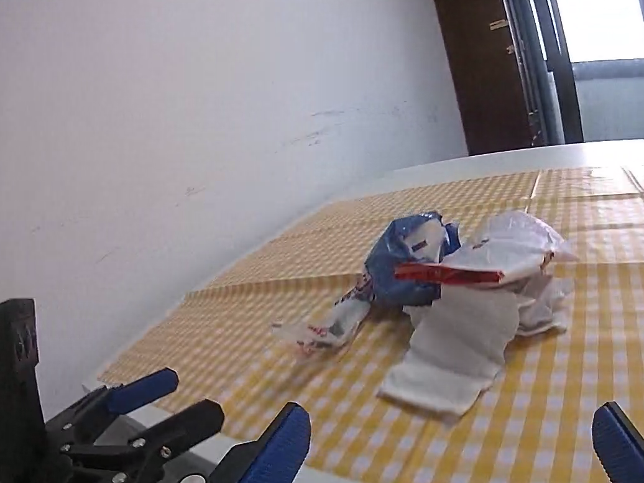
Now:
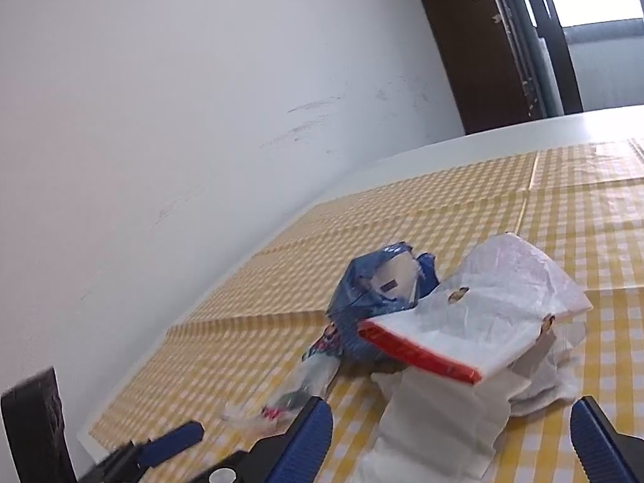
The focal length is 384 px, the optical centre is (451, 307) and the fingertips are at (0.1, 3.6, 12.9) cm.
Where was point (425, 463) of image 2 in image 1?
[448, 368]
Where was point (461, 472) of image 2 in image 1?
[477, 373]
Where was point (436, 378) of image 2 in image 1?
[463, 296]
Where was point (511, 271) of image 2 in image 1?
[521, 230]
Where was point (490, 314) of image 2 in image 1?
[506, 251]
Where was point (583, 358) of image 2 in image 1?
[572, 307]
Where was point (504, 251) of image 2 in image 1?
[515, 220]
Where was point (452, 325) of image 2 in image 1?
[476, 260]
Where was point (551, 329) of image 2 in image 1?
[550, 266]
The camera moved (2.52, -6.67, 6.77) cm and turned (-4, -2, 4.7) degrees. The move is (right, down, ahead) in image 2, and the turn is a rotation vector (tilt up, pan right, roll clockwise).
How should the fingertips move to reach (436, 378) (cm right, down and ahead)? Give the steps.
In image 1: (463, 296)
Lens distortion: small
Without the rotation = (463, 296) rotated by (4, 2, -4.7) degrees = (474, 268)
Disparity in y = 268 − 378 = -110 px
Pixels from centre = 268 − 307 = -39 px
Depth = (focal length × move down − pixels from centre × move ahead) ÷ disparity = (384 × (-6.67) − (-39) × 6.77) ÷ (-110) = (-2561.28 − (-264.03)) ÷ (-110) = -2297.25 ÷ (-110) = 20.9 cm
Right of the camera = (x − centre x) × depth ÷ focal length = (436 − 451) × 20.9 ÷ 384 = -0.8 cm
Down from the camera = (y − centre y) × depth ÷ focal length = (378 − 307) × 20.9 ÷ 384 = 3.9 cm
From the fingertips = (right, down, depth) − fingertips = (-0.8, 3.9, 20.9) − (0.1, 3.6, 12.9) = (-0.9, 0.3, 8.0) cm
Would the fingertips close on that exact spot? no
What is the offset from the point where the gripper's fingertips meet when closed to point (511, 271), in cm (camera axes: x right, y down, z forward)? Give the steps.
In image 1: (521, 230)
Lens distortion: small
Without the rotation = (521, 230) rotated by (4, 2, -4.7) degrees = (528, 195)
Disparity in y = 195 − 271 = -76 px
Pixels from centre = 195 − 307 = -112 px
Depth = (focal length × move down − pixels from centre × move ahead) ÷ disparity = (384 × (-6.67) − (-112) × 6.77) ÷ (-76) = (-2561.28 − (-758.24)) ÷ (-76) = -1803.04 ÷ (-76) = 23.7 cm
Right of the camera = (x − centre x) × depth ÷ focal length = (511 − 451) × 23.7 ÷ 384 = 3.7 cm
Down from the camera = (y − centre y) × depth ÷ focal length = (271 − 307) × 23.7 ÷ 384 = -2.2 cm
From the fingertips = (right, down, depth) − fingertips = (3.7, -2.2, 23.7) − (0.1, 3.6, 12.9) = (3.6, -5.8, 10.8) cm
Would the fingertips close on that exact spot? no
